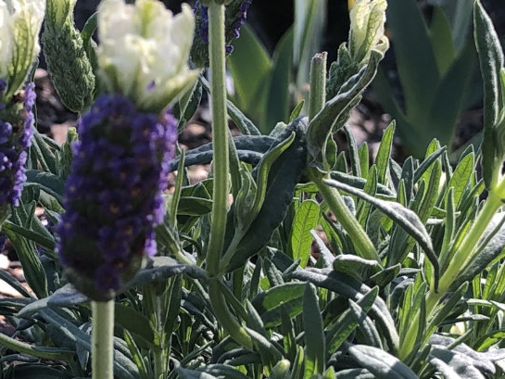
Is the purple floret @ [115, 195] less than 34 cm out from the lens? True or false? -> true
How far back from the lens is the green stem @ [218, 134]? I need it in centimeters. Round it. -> 25 cm
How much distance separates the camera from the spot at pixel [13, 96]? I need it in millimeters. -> 239 mm
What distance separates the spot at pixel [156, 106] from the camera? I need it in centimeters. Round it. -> 22 cm
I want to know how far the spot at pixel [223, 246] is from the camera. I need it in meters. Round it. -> 0.26 m
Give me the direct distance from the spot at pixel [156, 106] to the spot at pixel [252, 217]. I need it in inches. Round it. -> 2 in
